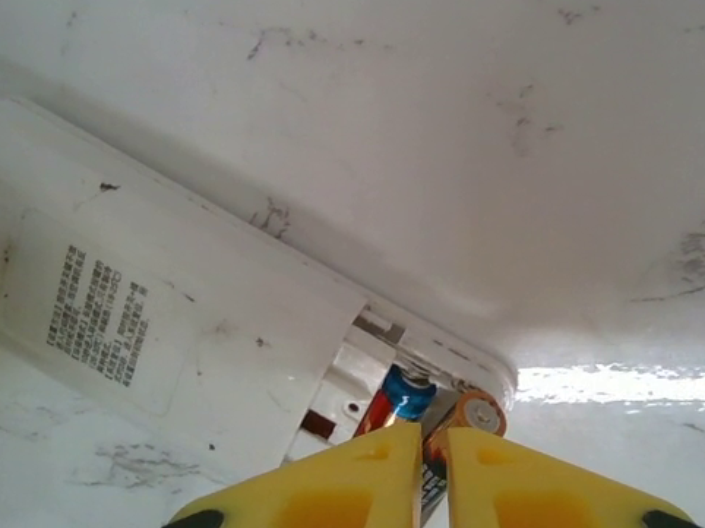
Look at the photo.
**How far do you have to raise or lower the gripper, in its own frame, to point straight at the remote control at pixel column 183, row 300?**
13 millimeters up

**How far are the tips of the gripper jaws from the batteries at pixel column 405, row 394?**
about 19 millimeters

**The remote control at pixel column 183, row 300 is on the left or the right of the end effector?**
left

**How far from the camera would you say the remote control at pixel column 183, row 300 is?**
about 111 millimeters

